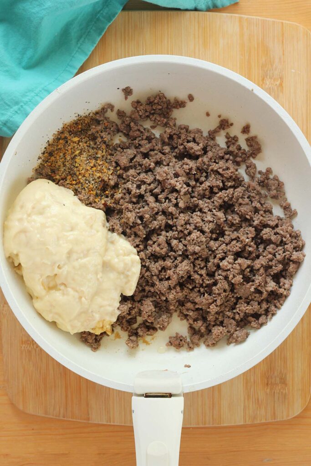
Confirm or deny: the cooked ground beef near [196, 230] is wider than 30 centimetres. no
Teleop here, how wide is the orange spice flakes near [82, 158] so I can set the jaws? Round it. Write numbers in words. seven centimetres
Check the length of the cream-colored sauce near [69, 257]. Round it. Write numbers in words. twelve centimetres
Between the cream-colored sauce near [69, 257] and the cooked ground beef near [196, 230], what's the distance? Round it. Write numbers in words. ten centimetres
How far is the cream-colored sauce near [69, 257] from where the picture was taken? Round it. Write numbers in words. fifty centimetres
